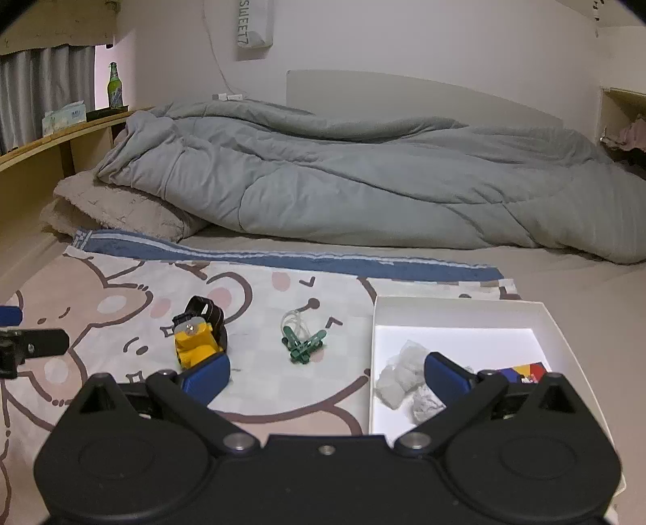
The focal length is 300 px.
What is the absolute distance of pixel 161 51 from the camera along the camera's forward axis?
0.836m

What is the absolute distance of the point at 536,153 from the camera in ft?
2.484

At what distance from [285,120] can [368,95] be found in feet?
1.194

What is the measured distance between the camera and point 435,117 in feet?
2.818

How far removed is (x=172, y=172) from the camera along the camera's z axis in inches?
22.65

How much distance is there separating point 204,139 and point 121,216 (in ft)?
0.999

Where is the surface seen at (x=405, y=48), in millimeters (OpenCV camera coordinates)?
(271, -841, 825)

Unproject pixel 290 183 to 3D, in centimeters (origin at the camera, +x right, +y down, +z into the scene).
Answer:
(-8.9, -21.6, 64.6)

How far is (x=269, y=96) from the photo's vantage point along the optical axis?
970 mm

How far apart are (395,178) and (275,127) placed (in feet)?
1.351

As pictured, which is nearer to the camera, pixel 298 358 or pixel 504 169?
pixel 298 358

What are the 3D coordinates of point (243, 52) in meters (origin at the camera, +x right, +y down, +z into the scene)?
(-0.329, -0.865, 0.865)

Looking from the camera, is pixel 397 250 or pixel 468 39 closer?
pixel 397 250

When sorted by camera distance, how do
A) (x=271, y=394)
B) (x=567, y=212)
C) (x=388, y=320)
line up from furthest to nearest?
(x=567, y=212)
(x=388, y=320)
(x=271, y=394)

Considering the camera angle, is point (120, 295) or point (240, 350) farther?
point (120, 295)

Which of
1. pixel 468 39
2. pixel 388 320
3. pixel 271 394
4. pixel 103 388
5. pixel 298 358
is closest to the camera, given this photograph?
pixel 103 388

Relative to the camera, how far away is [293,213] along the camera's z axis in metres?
0.621

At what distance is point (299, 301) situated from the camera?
17.32 inches

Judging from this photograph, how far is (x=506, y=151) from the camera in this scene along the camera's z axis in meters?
0.756

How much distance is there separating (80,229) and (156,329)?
45.1 cm

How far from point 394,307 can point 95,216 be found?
2.200ft

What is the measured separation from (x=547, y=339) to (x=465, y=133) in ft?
2.395

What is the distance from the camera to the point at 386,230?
2.018ft
